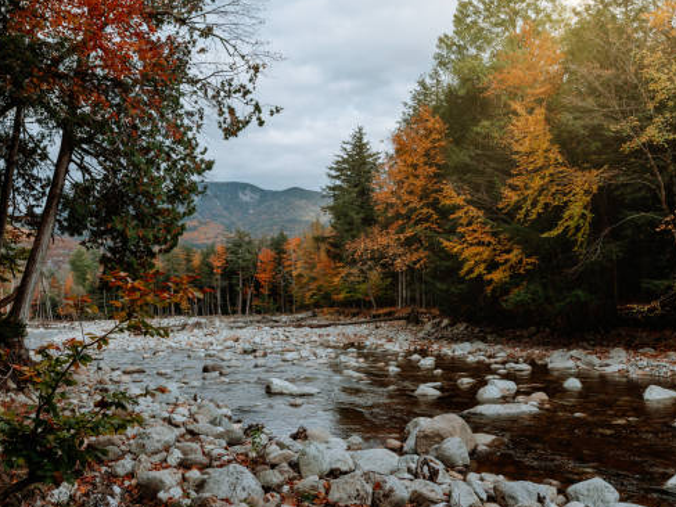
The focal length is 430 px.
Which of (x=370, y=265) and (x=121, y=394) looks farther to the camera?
(x=370, y=265)

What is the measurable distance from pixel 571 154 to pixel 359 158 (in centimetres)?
2082

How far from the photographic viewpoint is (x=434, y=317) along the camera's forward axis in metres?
23.9

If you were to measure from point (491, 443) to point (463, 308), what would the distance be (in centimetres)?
1381

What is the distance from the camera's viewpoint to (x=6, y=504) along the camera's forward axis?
2.72m

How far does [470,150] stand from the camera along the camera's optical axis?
1809 cm

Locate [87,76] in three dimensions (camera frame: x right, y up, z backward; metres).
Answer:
(-4.06, 2.87, -7.23)

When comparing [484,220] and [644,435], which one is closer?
[644,435]

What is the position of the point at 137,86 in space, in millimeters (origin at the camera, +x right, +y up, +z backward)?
(-3435, 2872, -7616)

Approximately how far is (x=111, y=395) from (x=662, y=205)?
1428 cm

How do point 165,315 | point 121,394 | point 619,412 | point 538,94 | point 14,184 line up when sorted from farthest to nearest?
point 165,315 → point 538,94 → point 14,184 → point 619,412 → point 121,394

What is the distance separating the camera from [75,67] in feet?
23.5

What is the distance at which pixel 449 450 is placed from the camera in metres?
5.26

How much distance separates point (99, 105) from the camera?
7.43 metres

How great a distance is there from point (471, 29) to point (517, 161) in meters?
8.76

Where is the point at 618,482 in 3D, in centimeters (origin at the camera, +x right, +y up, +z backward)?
(307, -251, -463)

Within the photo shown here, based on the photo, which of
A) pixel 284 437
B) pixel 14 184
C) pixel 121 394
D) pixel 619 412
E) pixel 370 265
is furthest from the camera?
pixel 370 265

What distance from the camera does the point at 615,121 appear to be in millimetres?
12628

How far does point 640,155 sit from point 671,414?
8.82m

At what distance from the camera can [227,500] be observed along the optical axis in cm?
374

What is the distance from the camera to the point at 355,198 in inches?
1299

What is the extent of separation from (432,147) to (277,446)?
18008mm

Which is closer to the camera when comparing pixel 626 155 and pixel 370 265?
pixel 626 155
